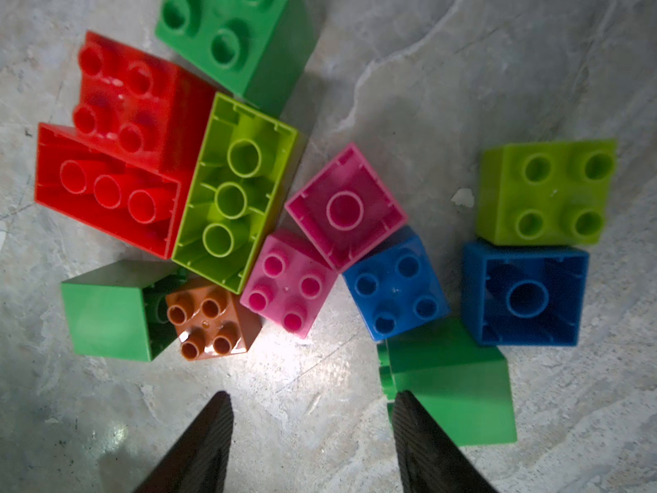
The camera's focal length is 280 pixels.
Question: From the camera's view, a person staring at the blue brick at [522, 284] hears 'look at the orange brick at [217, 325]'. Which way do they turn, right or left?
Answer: left

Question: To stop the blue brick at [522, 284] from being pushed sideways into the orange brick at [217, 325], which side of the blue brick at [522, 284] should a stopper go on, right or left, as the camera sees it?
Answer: left

